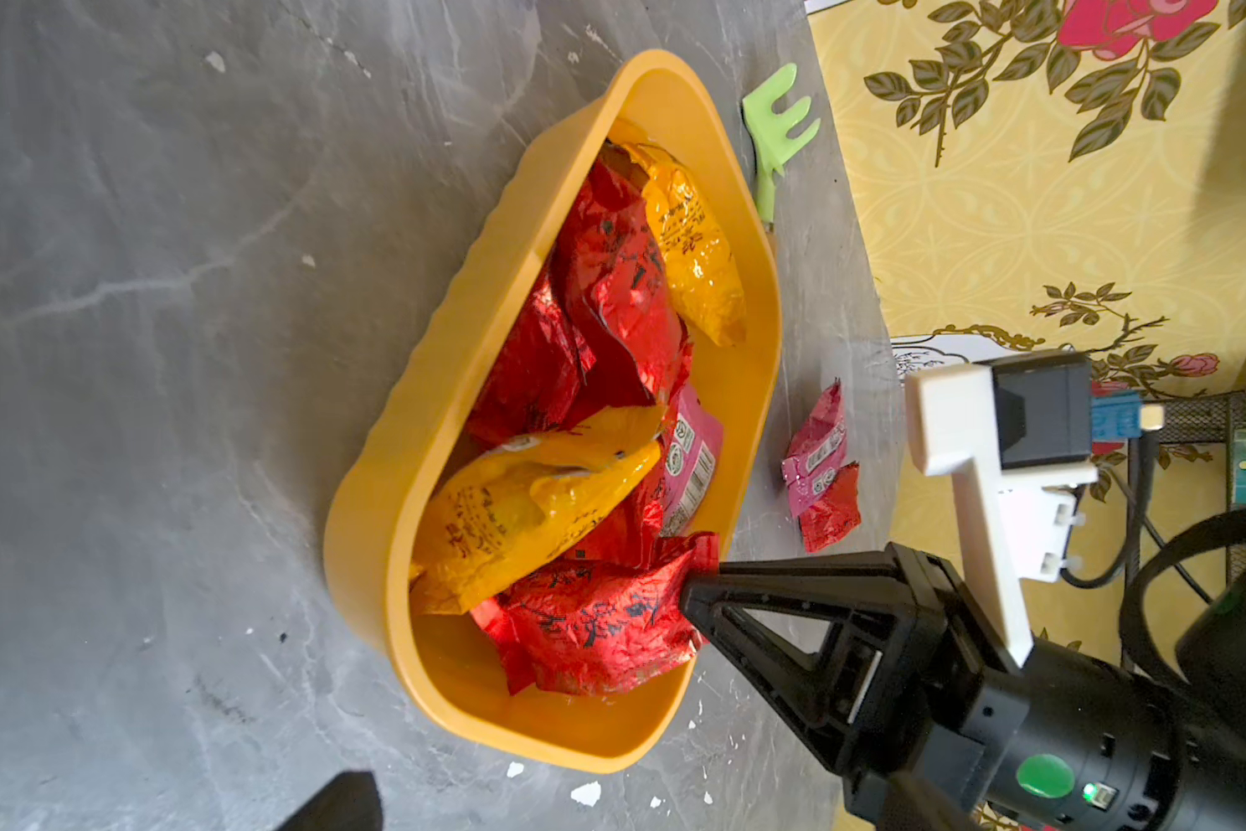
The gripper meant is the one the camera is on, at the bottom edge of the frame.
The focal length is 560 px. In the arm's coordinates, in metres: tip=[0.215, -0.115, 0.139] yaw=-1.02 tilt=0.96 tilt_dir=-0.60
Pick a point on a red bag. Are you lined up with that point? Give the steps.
Red bag: at (591, 630)
Spot straight below the gripper: (278, 624)
Gap right in the picture ≈ 0.087 m
Gap up in the picture ≈ -0.015 m
Picture right, in the arm's axes = (cos(yaw), sin(yaw)) = (cos(-1.02), sin(-1.02)) = (0.523, -0.852)
Picture up, in the arm's axes = (-sin(yaw), cos(yaw)) = (0.852, 0.523)
Move = gap right * picture right + gap up * picture up = 0.087 * (0.523, -0.852) + (-0.015) * (0.852, 0.523) = (0.033, -0.082) m
Goal = tip + move = (0.215, -0.115) + (0.033, -0.082) = (0.248, -0.197) m
Distance to move = sqrt(0.033^2 + (-0.082)^2) = 0.088 m
Lined up (within 0.02 m)? 0.088 >= 0.02, so no
